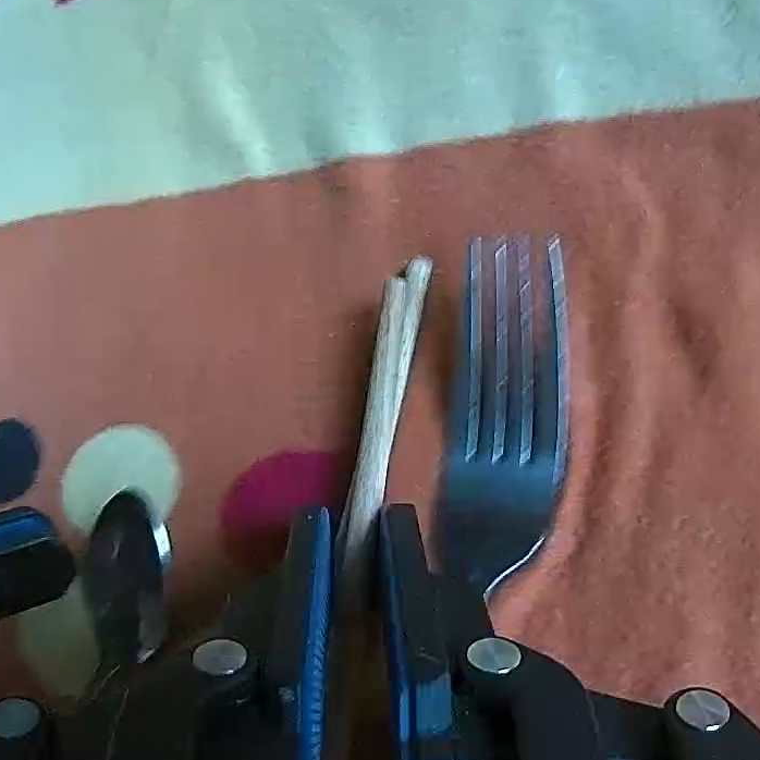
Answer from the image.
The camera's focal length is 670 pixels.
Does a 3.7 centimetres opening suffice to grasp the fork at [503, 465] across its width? Yes.
